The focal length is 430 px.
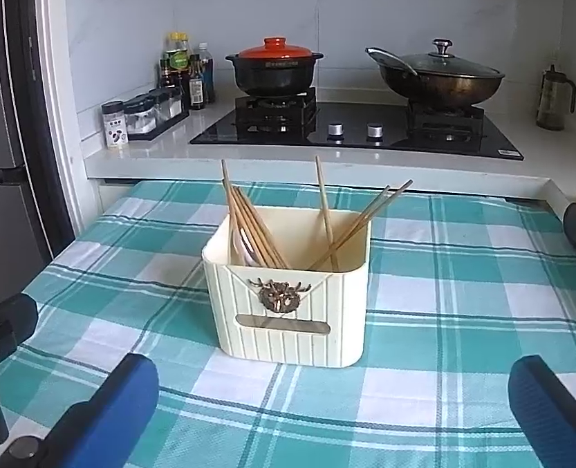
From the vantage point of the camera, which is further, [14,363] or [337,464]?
[14,363]

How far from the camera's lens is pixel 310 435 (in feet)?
1.197

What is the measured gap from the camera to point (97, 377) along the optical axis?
0.431 metres

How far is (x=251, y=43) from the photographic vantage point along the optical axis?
4.204 feet

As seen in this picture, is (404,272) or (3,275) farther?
(3,275)

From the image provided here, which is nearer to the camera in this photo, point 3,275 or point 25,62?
point 25,62

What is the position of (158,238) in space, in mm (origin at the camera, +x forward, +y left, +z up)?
(702, 222, -7)

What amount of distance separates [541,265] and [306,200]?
43.2cm

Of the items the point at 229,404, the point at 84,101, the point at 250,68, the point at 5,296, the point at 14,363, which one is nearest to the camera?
the point at 229,404

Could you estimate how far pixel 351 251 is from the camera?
1.515 ft

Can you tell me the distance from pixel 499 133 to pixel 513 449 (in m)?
0.862

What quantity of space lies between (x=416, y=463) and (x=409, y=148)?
2.245 feet

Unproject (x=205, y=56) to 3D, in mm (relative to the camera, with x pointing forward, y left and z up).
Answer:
(1273, 278, 569)

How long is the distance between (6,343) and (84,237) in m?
0.644

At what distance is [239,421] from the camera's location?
383 mm

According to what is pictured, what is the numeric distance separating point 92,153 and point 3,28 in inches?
15.50

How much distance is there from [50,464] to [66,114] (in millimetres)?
948

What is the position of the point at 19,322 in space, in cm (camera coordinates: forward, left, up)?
(14.2, 10.8, -3.5)

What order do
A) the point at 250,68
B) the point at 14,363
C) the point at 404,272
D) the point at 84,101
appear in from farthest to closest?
the point at 250,68 > the point at 84,101 > the point at 404,272 > the point at 14,363

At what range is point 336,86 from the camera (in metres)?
1.297

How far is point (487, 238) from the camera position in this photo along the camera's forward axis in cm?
65.0

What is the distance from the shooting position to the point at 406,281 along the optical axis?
1.857 feet

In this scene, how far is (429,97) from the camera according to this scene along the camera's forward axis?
89.9 centimetres
